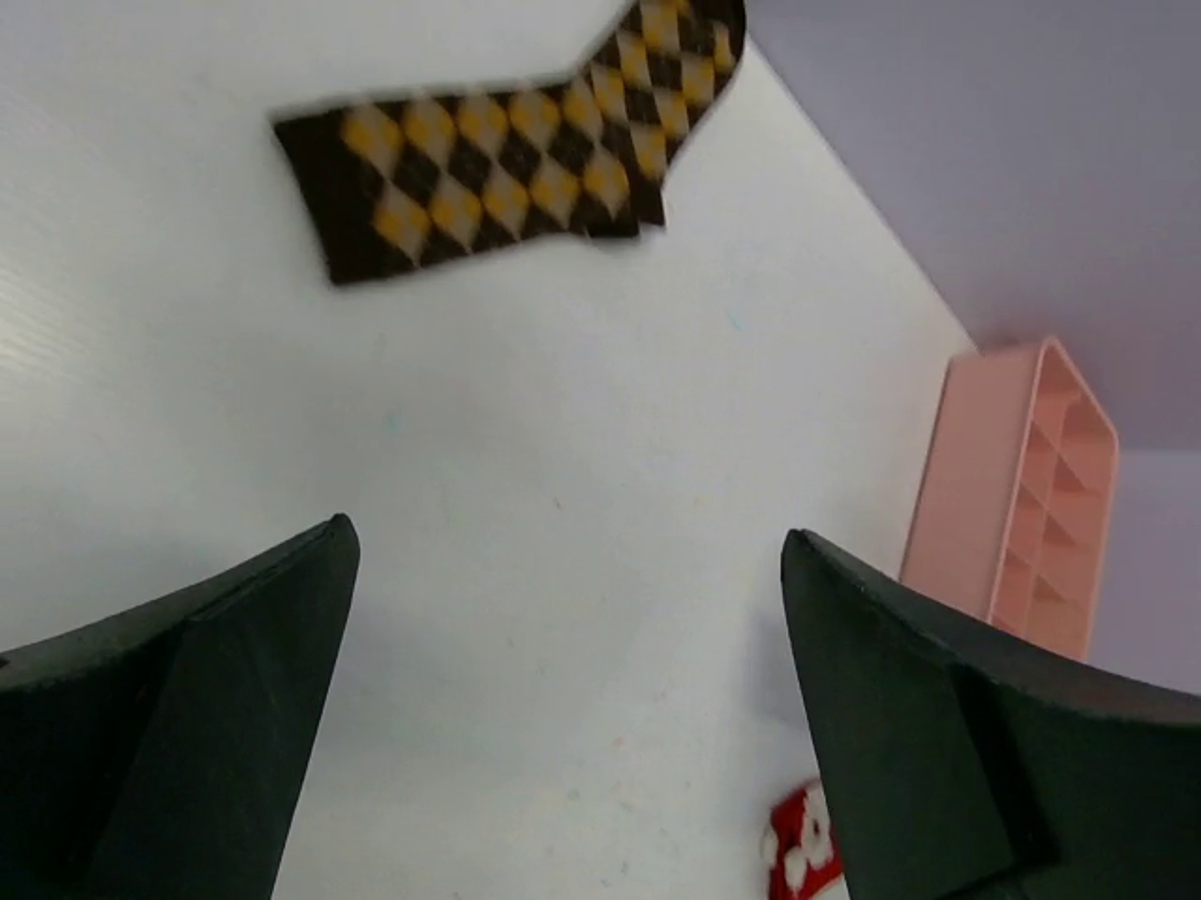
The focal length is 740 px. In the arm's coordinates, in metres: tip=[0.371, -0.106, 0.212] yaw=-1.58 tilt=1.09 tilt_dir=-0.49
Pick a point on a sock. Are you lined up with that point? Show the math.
Sock: pixel (415, 182)
Where the gripper would land, going straight down: (259, 503)
Error right in the picture ≈ 0.058 m
Error up in the picture ≈ 0.144 m
Picture right, in the arm's axes = (cos(yaw), sin(yaw)) = (cos(-1.58), sin(-1.58)) = (-0.009, -1.000)
Picture up, in the arm's axes = (-sin(yaw), cos(yaw)) = (1.000, -0.009)
Move = error right * picture right + error up * picture up = 0.058 * (-0.009, -1.000) + 0.144 * (1.000, -0.009) = (0.143, -0.059) m
Target = tip + move = (0.371, -0.106) + (0.143, -0.059) = (0.514, -0.165) m
Length of the move = sqrt(0.143^2 + (-0.059)^2) = 0.155 m
Lined up (within 0.02 m)? 0.155 >= 0.02, so no
